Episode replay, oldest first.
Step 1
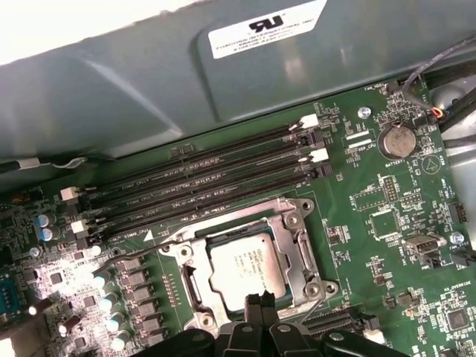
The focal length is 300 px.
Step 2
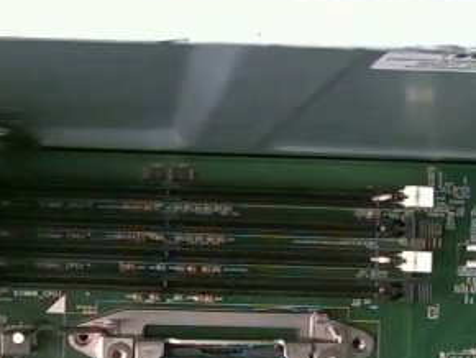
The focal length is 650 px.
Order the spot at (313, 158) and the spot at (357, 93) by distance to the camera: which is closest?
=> spot at (357, 93)
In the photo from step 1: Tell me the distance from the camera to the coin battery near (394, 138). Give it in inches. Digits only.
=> 7.1
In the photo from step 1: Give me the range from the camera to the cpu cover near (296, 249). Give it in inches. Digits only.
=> 7.2
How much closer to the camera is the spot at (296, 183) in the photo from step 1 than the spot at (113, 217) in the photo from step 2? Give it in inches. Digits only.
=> 1.1
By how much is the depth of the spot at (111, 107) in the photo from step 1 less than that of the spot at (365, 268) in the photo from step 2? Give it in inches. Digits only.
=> 4.8
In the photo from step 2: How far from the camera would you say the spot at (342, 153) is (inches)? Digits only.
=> 8.8
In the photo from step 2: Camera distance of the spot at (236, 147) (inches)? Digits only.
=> 8.3
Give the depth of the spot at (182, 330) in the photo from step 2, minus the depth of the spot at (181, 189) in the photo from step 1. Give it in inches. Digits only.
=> 1.1
